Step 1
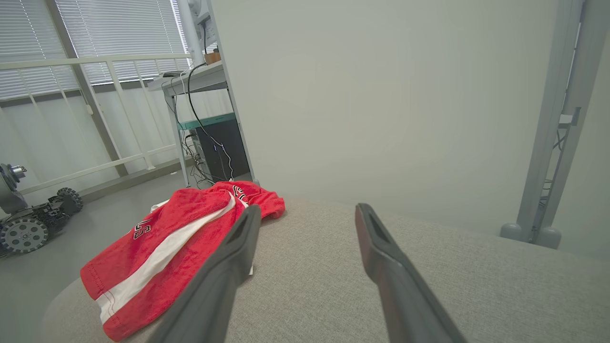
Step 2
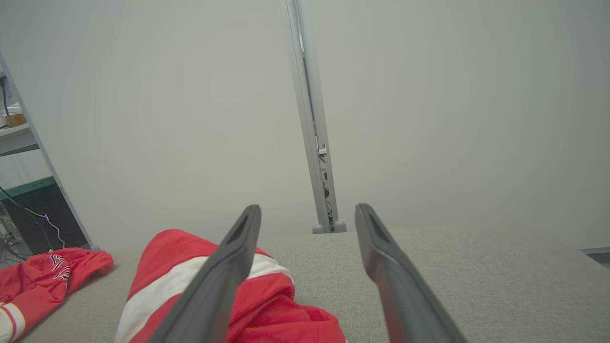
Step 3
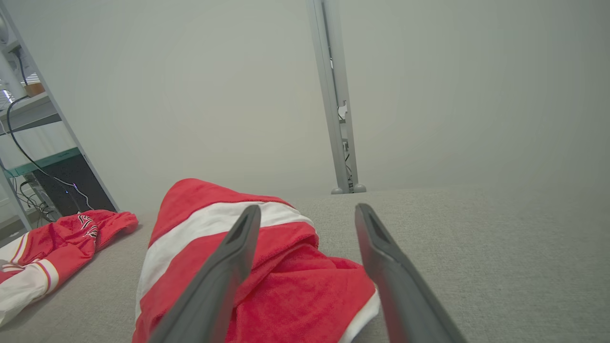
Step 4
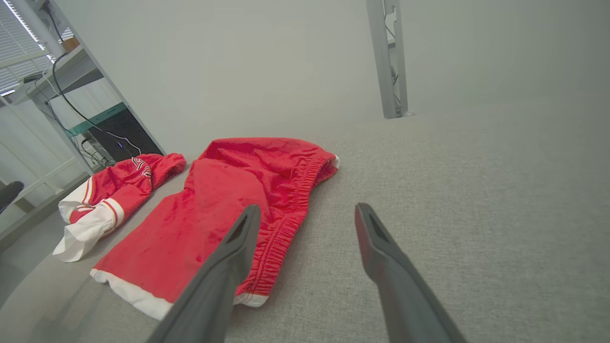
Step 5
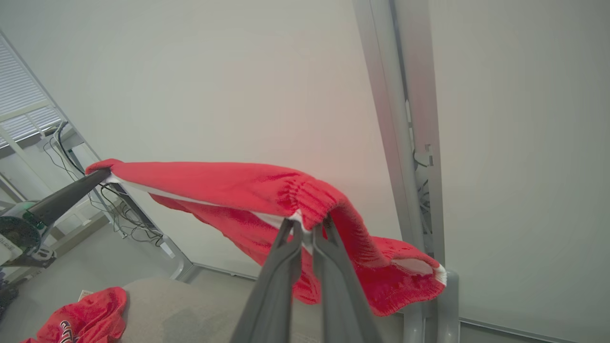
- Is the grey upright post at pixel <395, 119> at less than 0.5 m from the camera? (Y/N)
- Y
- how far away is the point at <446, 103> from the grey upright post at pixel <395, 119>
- About 0.060 m.
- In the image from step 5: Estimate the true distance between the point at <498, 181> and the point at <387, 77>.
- I'd say 0.202 m.
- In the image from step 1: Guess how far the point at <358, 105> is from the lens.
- Depth: 0.657 m.
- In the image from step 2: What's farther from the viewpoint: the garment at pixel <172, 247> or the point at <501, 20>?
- The point at <501, 20> is farther.
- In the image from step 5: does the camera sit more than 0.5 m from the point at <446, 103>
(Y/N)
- N
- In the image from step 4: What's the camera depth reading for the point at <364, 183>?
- Depth: 0.257 m.
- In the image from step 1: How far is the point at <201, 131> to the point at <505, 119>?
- Roughly 1.574 m.
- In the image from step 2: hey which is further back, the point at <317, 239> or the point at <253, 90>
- The point at <253, 90> is further.
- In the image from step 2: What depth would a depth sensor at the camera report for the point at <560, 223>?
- I'd say 0.652 m.
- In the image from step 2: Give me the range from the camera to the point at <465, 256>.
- Close to 0.333 m.
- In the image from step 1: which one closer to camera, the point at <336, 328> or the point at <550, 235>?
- The point at <336, 328> is the nearer one.
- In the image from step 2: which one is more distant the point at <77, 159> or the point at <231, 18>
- Probably the point at <77, 159>.
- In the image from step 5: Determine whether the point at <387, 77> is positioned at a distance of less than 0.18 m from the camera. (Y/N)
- N
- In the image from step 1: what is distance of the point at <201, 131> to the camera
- Approximately 1.560 m.
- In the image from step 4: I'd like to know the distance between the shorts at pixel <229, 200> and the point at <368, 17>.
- Around 0.566 m.
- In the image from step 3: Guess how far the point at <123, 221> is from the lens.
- It's roughly 0.460 m from the lens.
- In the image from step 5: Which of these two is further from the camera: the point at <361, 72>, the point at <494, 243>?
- The point at <494, 243>, by depth.
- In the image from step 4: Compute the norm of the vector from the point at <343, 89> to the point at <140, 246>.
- About 0.601 m, straight-line.
